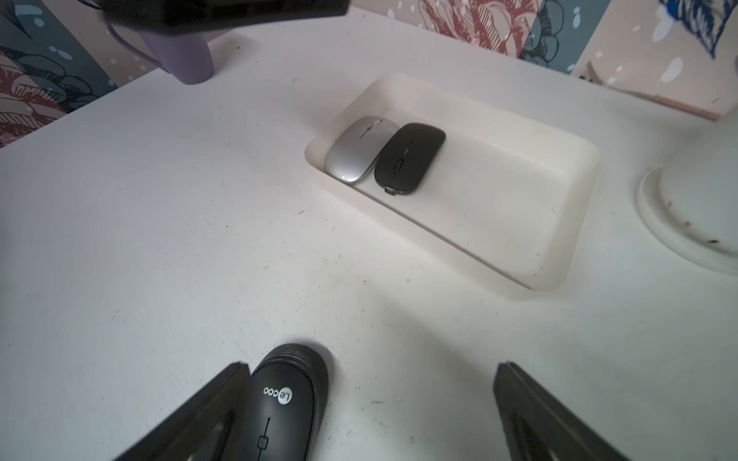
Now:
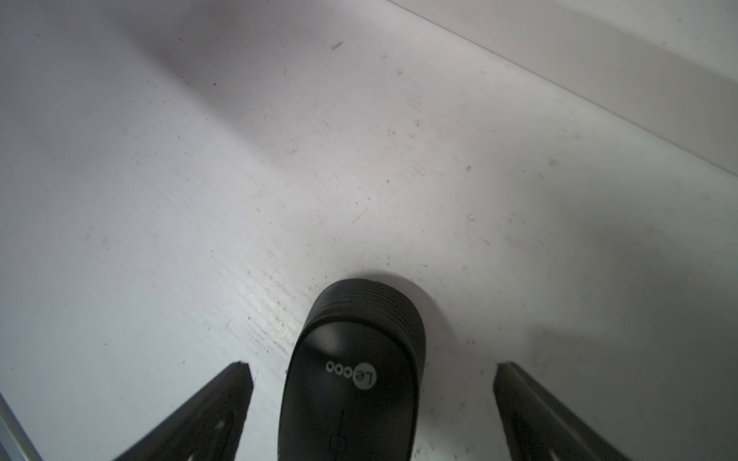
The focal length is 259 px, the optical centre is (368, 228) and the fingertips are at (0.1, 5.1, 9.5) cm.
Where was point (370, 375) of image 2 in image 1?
[288, 395]
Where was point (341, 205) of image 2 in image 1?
[290, 300]
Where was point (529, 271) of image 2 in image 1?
[393, 342]
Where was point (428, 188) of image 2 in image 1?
[341, 292]
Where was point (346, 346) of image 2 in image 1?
[277, 377]
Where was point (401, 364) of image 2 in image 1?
[306, 389]
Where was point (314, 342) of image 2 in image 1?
[259, 376]
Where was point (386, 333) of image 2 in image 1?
[300, 370]
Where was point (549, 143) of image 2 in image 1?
[406, 270]
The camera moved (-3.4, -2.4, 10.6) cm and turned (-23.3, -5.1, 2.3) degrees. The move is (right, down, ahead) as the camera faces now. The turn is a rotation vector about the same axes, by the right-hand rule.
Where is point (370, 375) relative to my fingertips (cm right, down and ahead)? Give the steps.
Match in image 1: (288, 395)
Lens distortion: small
Corrected for the turn = (288, 395) rotated by (23.3, 5.1, -2.3) degrees = (326, 272)
Shift in y = 272 - 375 = -103 px
Pixels from centre = 272 - 228 = 44 px
Depth = (focal length * move down - pixels from centre * move ahead) / shift = (259 * (-2.4) - 44 * 10.6) / (-103) = (-621.6 - 466.4) / (-103) = -1088 / (-103) = 10.6 cm
Right of the camera ≈ 0.1 cm
Down from the camera ≈ 5.6 cm
From the fingertips = (right, down, depth) - fingertips = (0.1, 5.6, 10.6) - (0.1, 5.1, 9.5) = (0.0, 0.5, 1.1) cm
If I closed now, would that point be between the fingertips? maybe
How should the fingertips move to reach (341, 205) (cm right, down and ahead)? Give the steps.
Match in image 1: (290, 300)
Lens distortion: small
Corrected for the turn = (290, 300) rotated by (23.3, 5.1, -2.3) degrees = (317, 195)
Shift in x = 317 - 341 = -24 px
Pixels from centre = 317 - 368 = -51 px
Depth = (focal length * move right - pixels from centre * move ahead) / shift = (259 * (-3.4) - (-51) * 10.6) / (-24) = (-880.6 - (-540.6)) / (-24) = -340 / (-24) = 14.2 cm
Right of the camera = (x - centre x) * depth / focal length = (341 - 368) * 14.2 / 259 = -1.5 cm
Down from the camera = (y - centre y) * depth / focal length = (205 - 228) * 14.2 / 259 = -1.3 cm
From the fingertips = (right, down, depth) - fingertips = (-1.5, -1.3, 14.2) - (0.1, 5.1, 9.5) = (-1.6, -6.4, 4.7) cm
If I closed now, would that point be between the fingertips? no
